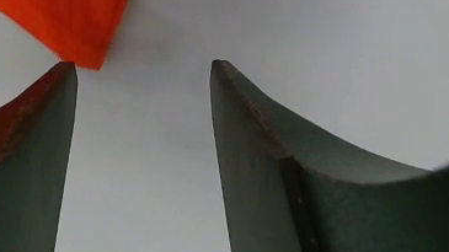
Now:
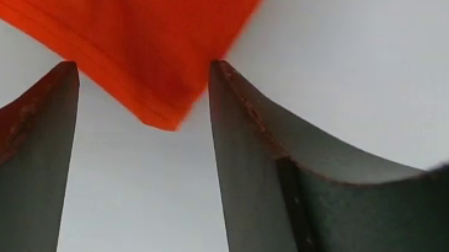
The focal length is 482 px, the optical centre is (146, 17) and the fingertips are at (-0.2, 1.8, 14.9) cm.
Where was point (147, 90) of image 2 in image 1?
[65, 29]
